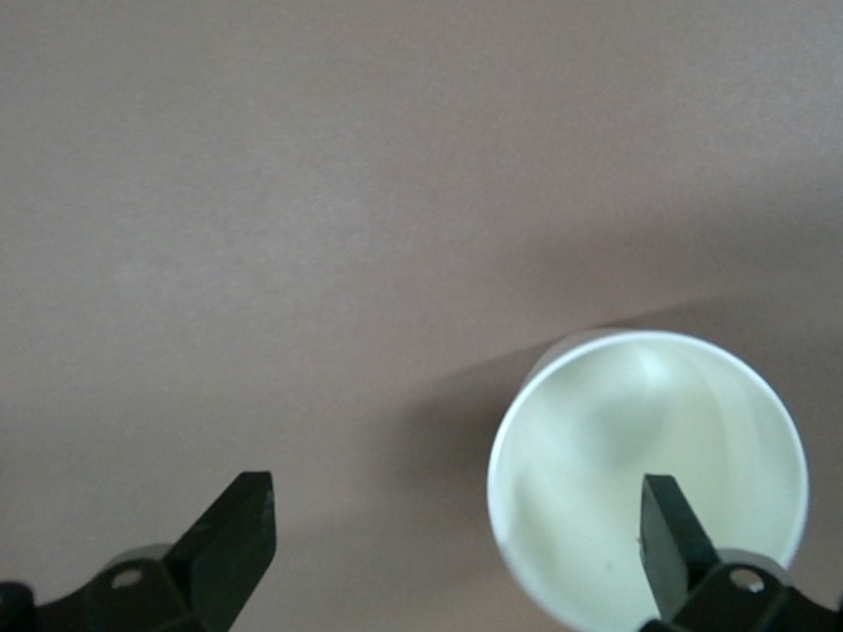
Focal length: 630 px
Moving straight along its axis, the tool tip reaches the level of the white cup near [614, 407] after 68 mm.
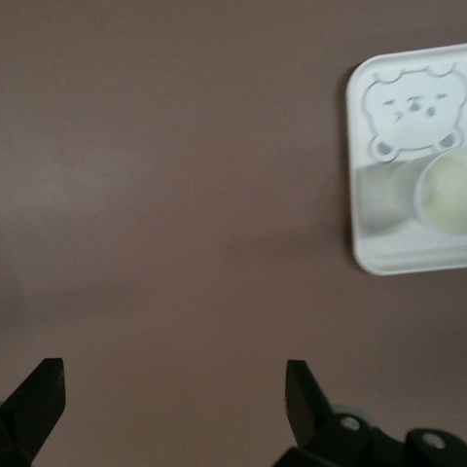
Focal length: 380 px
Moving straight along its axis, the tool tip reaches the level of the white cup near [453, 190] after 228 mm.
